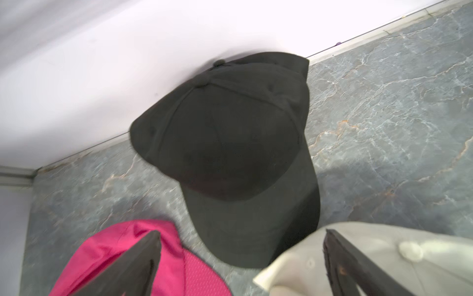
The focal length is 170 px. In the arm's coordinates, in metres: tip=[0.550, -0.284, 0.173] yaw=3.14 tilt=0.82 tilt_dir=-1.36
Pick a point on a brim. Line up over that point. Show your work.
Brim: pixel (248, 230)
Spot straight below the gripper: (260, 221)
Gap right in the picture ≈ -0.016 m
Gap up in the picture ≈ -0.010 m
Picture right, in the arm's axes = (cos(yaw), sin(yaw)) = (cos(3.14), sin(3.14)) = (-1.000, 0.002)
Picture up, in the arm's axes = (-sin(yaw), cos(yaw)) = (-0.002, -1.000)
Move = gap right * picture right + gap up * picture up = -0.016 * (-1.000, 0.002) + (-0.010) * (-0.002, -1.000) = (0.016, 0.010) m
New position = tip + move = (0.550, -0.284) + (0.016, 0.010) = (0.566, -0.274) m
Distance to move = sqrt(0.016^2 + 0.010^2) = 0.019 m
Lined up to begin with (within 0.02 m)? 0.019 < 0.02, so yes
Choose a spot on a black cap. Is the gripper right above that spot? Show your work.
Black cap: pixel (220, 134)
Spot straight below the gripper: (260, 221)
Gap right in the picture ≈ -0.021 m
Gap up in the picture ≈ 0.074 m
Picture right, in the arm's axes = (cos(yaw), sin(yaw)) = (cos(3.14), sin(3.14)) = (-1.000, 0.002)
Picture up, in the arm's axes = (-sin(yaw), cos(yaw)) = (-0.002, -1.000)
Move = gap right * picture right + gap up * picture up = -0.021 * (-1.000, 0.002) + 0.074 * (-0.002, -1.000) = (0.021, -0.074) m
New position = tip + move = (0.550, -0.284) + (0.021, -0.074) = (0.571, -0.358) m
Distance to move = sqrt(0.021^2 + (-0.074)^2) = 0.077 m
Lined up (within 0.02 m)? 0.077 >= 0.02, so no
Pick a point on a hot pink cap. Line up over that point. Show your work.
Hot pink cap: pixel (184, 275)
Spot straight below the gripper: (260, 221)
Gap right in the picture ≈ -0.113 m
Gap up in the picture ≈ -0.069 m
Picture right, in the arm's axes = (cos(yaw), sin(yaw)) = (cos(3.14), sin(3.14)) = (-1.000, 0.002)
Picture up, in the arm's axes = (-sin(yaw), cos(yaw)) = (-0.002, -1.000)
Move = gap right * picture right + gap up * picture up = -0.113 * (-1.000, 0.002) + (-0.069) * (-0.002, -1.000) = (0.113, 0.069) m
New position = tip + move = (0.550, -0.284) + (0.113, 0.069) = (0.663, -0.215) m
Distance to move = sqrt(0.113^2 + 0.069^2) = 0.132 m
Lined up to begin with (within 0.02 m)? 0.132 >= 0.02, so no
